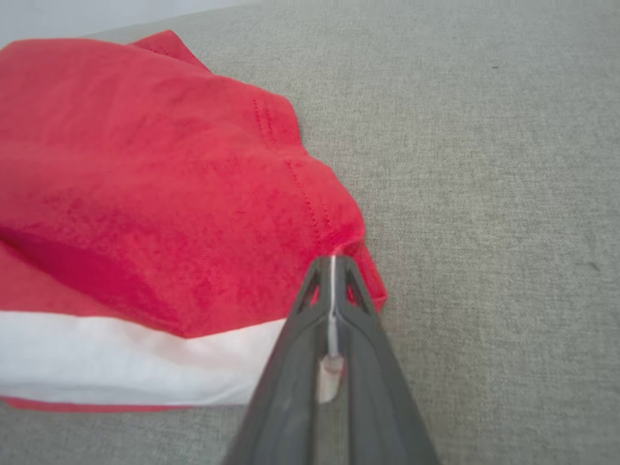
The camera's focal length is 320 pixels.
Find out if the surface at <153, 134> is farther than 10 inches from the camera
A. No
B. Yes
A. No
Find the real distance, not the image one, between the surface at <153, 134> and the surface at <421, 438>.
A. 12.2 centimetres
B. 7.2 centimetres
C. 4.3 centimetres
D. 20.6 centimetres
A. 12.2 centimetres
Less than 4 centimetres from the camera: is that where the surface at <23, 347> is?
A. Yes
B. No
B. No
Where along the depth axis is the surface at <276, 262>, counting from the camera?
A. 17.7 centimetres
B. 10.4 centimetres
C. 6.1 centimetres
B. 10.4 centimetres
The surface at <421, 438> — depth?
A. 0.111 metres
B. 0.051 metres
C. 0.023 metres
B. 0.051 metres
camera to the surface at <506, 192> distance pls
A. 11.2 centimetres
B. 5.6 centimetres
A. 11.2 centimetres
